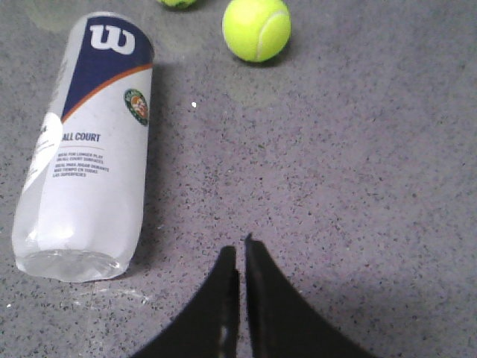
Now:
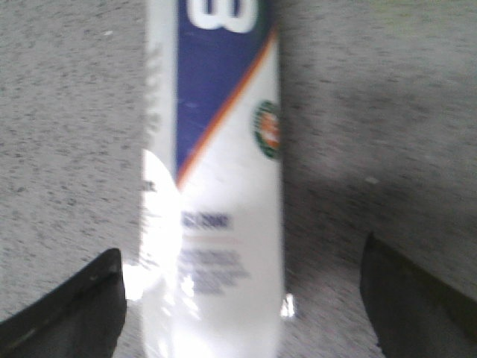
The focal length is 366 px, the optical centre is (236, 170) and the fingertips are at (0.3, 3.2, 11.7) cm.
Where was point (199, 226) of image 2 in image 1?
[73, 138]
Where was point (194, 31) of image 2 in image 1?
[91, 49]
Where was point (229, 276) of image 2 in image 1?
[91, 166]
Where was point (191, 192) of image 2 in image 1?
[71, 122]
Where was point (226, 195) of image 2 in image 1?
[98, 123]
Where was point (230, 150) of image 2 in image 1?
[105, 102]
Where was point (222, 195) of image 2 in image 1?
[94, 123]
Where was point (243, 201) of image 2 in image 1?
[110, 130]
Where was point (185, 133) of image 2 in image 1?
[74, 93]
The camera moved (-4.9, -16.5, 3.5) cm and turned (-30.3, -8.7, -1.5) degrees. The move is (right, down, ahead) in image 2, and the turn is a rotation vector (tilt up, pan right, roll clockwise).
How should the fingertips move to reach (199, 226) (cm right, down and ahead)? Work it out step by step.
Same point in image 1: (73, 138)
Lens distortion: small
Without the rotation = (73, 138) rotated by (30.3, 8.7, 1.5) degrees = (114, -84)
Shift in y = -84 - 226 = -310 px
Pixels from centre = -84 - 170 = -254 px
Depth = (focal length · move down - pixels from centre · move ahead) / shift = (366 · (-16.5) - (-254) · 3.5) / (-310) = (-6039 - (-889)) / (-310) = -5150 / (-310) = 16.6 cm
Right of the camera = (x - centre x) · depth / focal length = (199 - 236) · 16.6 / 366 = -1.7 cm
Down from the camera = (y - centre y) · depth / focal length = (226 - 170) · 16.6 / 366 = 2.5 cm
Offset = (right, down, depth) - fingertips = (-1.7, 2.5, 16.6) - (0.3, 3.2, 11.7) = (-2.0, -0.7, 4.9) cm
Is that point where the fingertips would close? no
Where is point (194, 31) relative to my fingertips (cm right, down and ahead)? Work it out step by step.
Same point in image 1: (91, 49)
Lens distortion: small
Without the rotation = (91, 49) rotated by (30.3, 8.7, 1.5) degrees = (115, -231)
Shift in y = -231 - 31 = -262 px
Pixels from centre = -231 - 170 = -401 px
Depth = (focal length · move down - pixels from centre · move ahead) / shift = (366 · (-16.5) - (-401) · 3.5) / (-262) = (-6039 - (-1403.5)) / (-262) = -4635.5 / (-262) = 17.7 cm
Right of the camera = (x - centre x) · depth / focal length = (194 - 236) · 17.7 / 366 = -2.0 cm
Down from the camera = (y - centre y) · depth / focal length = (31 - 170) · 17.7 / 366 = -6.7 cm
Offset = (right, down, depth) - fingertips = (-2.0, -6.7, 17.7) - (0.3, 3.2, 11.7) = (-2.3, -9.9, 6.0) cm
Is that point where the fingertips would close? no
